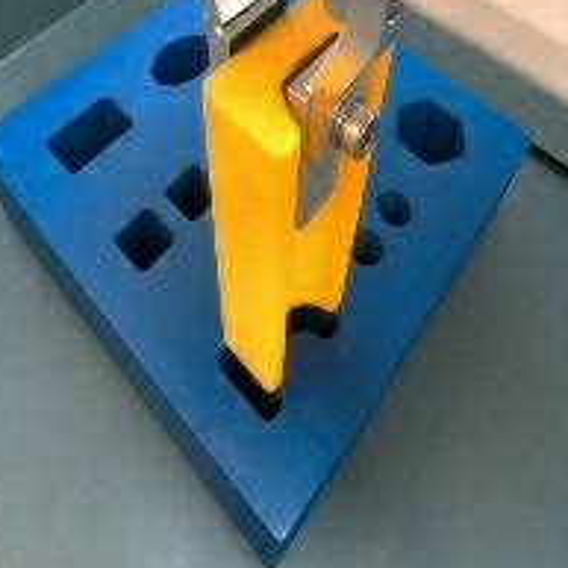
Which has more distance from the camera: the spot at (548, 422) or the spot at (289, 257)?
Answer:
spot at (548, 422)
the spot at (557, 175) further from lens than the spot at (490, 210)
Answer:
Yes
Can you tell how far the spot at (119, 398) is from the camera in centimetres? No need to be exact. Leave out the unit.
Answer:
24
